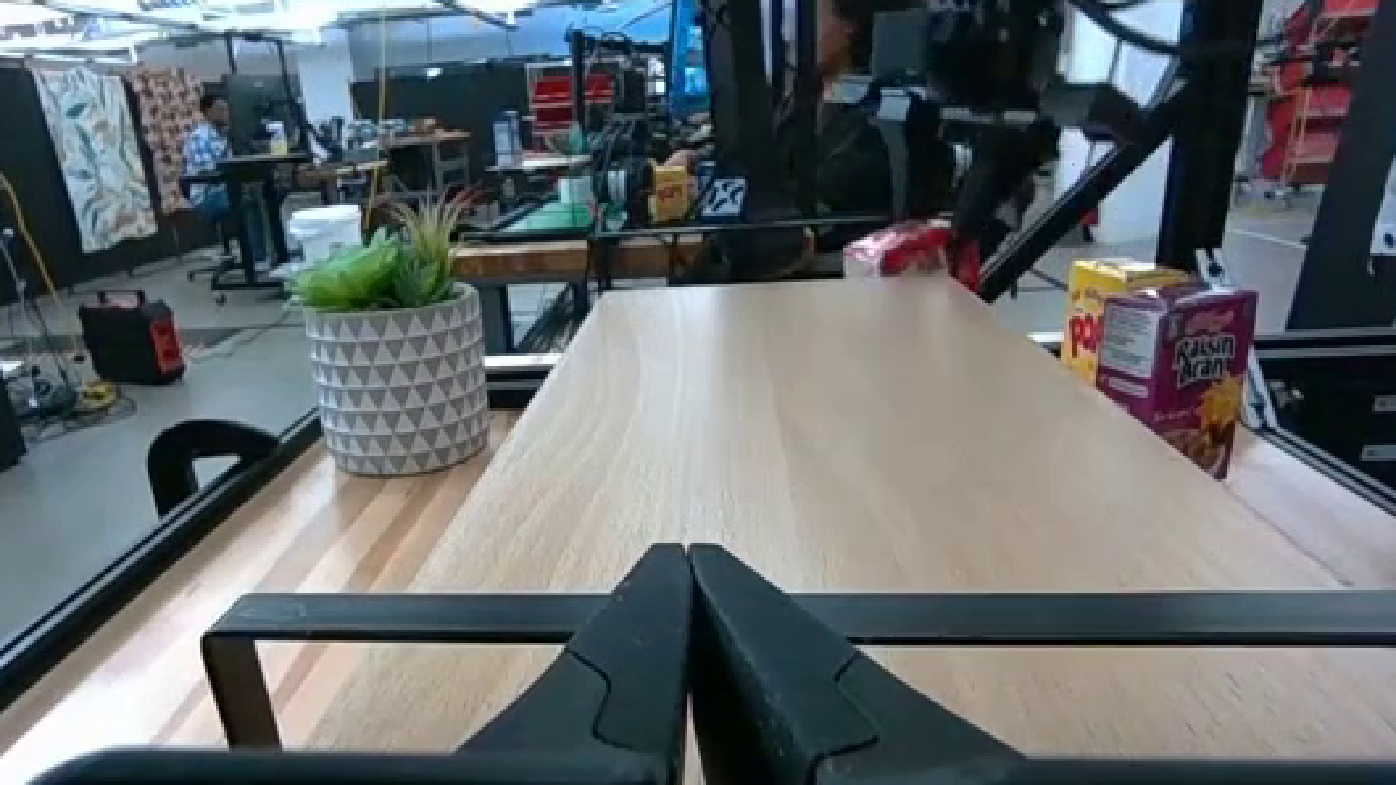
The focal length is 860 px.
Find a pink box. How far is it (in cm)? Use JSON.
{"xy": [1176, 364], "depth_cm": 50.0}
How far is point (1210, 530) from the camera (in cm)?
19.0
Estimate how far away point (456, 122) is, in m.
4.862
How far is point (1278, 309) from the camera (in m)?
3.600
